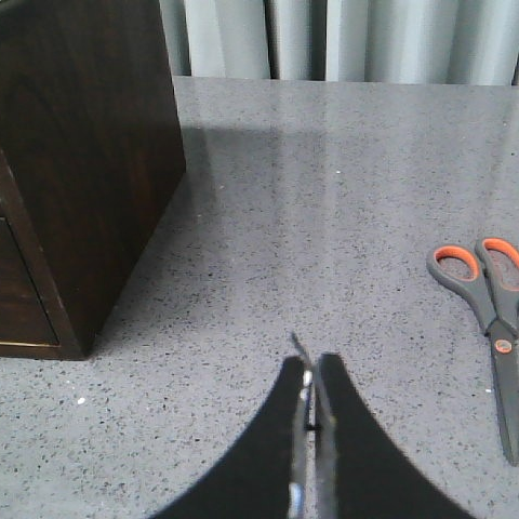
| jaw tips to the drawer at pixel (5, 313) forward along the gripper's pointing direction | 0.194 metres |
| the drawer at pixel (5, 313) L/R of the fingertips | Left |
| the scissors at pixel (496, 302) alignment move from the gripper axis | Right: 0.133 metres / down: 0.100 metres |
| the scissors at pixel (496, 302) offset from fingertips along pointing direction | 0.245 metres |
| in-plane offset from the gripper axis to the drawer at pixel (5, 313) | Left: 0.186 metres / down: 0.080 metres |
